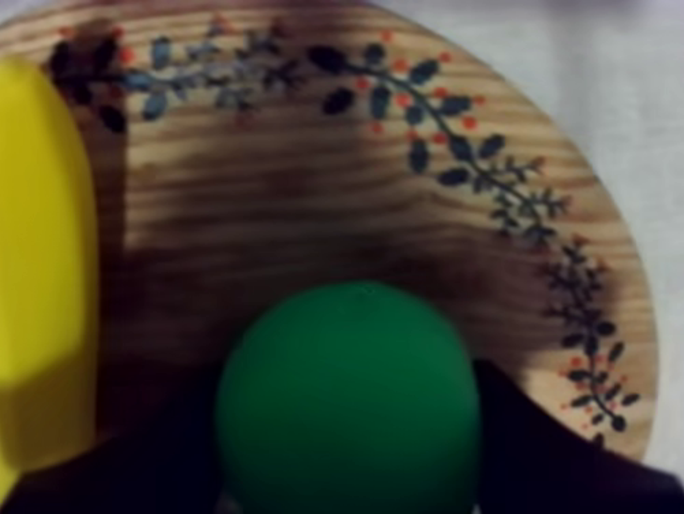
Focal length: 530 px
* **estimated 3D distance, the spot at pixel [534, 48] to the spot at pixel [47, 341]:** 5 in
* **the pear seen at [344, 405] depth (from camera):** 4 in
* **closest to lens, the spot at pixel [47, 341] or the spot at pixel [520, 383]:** The spot at pixel [47, 341]
